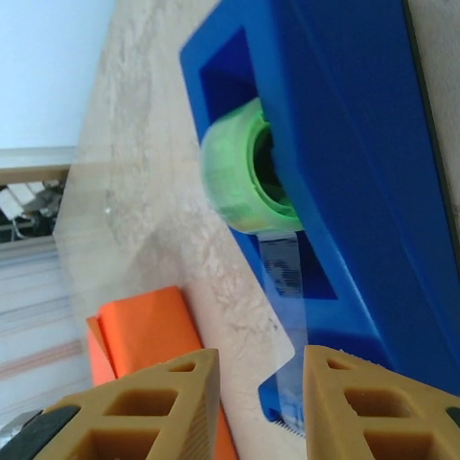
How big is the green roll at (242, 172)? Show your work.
Actual span ~ 3.7 cm
Endpoints: (224, 116), (261, 232)
Apparent span = sqrt((261 - 224)**2 + (232 - 116)**2) = 122 px
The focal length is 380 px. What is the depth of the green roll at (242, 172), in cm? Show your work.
Distance from the camera = focal length * actual span / apparent span = 380 * 3.7 / 122 = 11.5 cm
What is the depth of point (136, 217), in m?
0.409
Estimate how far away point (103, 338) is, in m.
0.301
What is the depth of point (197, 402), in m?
0.067
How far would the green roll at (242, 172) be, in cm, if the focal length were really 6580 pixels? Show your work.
Distance from the camera = focal length * actual span / apparent span = 6580 * 3.7 / 122 = 199.6 cm
